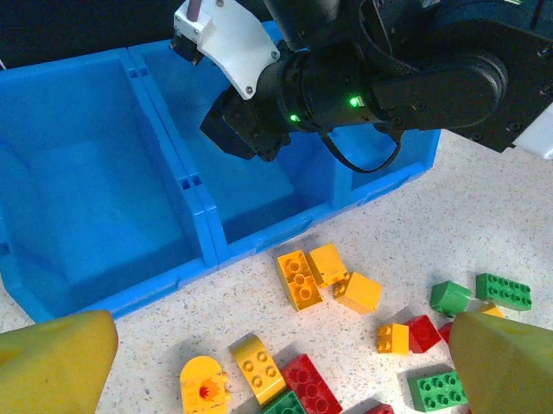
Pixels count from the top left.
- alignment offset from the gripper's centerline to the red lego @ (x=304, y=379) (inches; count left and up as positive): (-0.9, -9.3)
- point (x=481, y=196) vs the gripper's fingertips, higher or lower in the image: higher
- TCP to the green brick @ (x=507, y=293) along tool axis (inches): 10.4
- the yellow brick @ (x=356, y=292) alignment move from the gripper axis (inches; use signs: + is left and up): (-3.3, -7.2)
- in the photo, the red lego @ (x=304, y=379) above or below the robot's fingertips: below
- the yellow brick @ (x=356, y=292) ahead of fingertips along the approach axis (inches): 8.8
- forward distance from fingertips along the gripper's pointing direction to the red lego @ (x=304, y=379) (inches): 6.1
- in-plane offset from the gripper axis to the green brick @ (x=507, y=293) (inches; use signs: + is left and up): (-11.3, -8.6)
